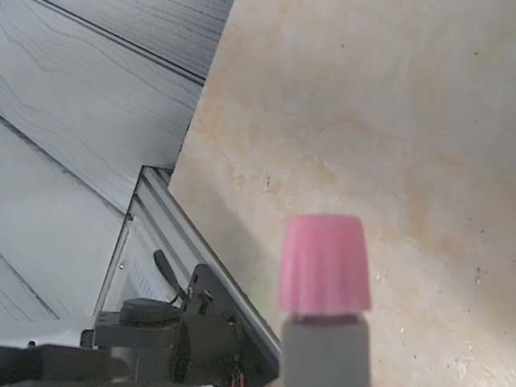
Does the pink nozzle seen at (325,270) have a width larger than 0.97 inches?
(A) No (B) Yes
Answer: (A) No
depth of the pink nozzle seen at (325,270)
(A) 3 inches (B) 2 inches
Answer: (A) 3 inches
